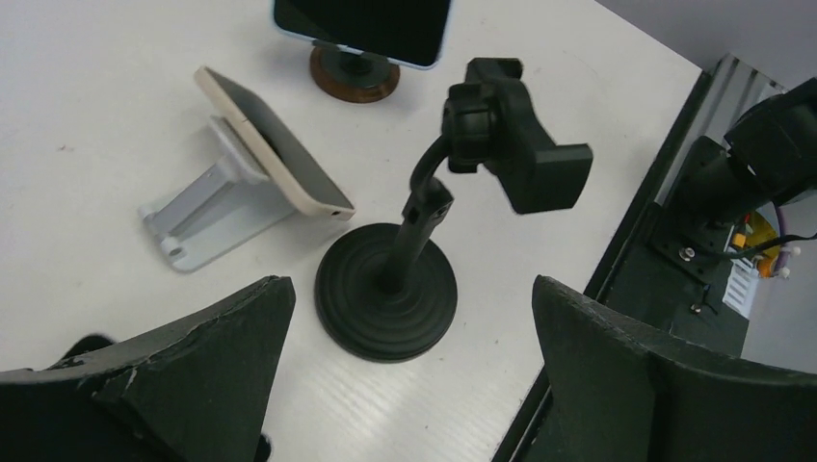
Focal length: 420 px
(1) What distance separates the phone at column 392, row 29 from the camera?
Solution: 35.8 centimetres
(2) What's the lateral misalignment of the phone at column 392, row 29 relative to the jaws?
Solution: Left by 1.9 centimetres
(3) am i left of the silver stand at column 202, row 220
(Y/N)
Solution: N
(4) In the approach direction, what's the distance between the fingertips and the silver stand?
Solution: 13.0 centimetres
